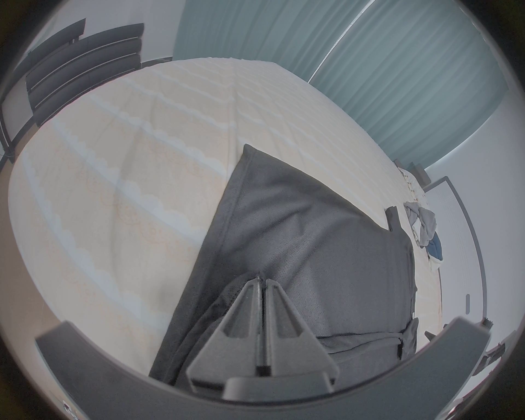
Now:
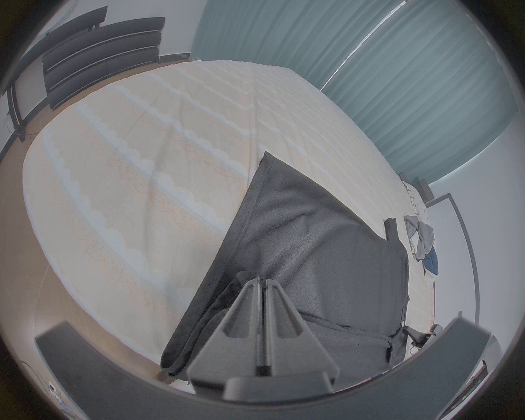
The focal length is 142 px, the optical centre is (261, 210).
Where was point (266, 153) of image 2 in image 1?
[246, 146]
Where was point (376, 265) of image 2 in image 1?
[381, 259]
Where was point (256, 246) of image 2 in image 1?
[240, 256]
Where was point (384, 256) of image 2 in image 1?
[388, 248]
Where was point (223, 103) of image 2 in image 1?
[200, 99]
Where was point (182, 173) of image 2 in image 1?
[150, 178]
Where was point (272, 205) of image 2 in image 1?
[256, 205]
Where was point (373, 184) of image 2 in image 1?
[370, 172]
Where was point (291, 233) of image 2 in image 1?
[282, 236]
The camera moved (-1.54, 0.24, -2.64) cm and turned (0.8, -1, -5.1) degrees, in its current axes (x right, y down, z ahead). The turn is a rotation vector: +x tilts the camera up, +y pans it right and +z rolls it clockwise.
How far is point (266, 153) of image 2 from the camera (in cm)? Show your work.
Same point in image 1: (246, 146)
Lens distortion: small
With the camera's turn undone = (246, 146) rotated by (-0.8, 1, 5.1) degrees = (254, 147)
Shift in x = 254 − 266 = -12 px
Pixels from centre = 254 − 261 = -7 px
Depth = (focal length × move right − pixels from centre × move ahead) / shift = (142 × (-1.54) − (-7) × (-2.64)) / (-12) = (-218.68 − 18.48) / (-12) = -237.16 / (-12) = 19.8 cm
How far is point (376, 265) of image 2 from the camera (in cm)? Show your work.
Same point in image 1: (381, 259)
Lens distortion: too large to triangulate
Estimated depth ≈ 24.4 cm
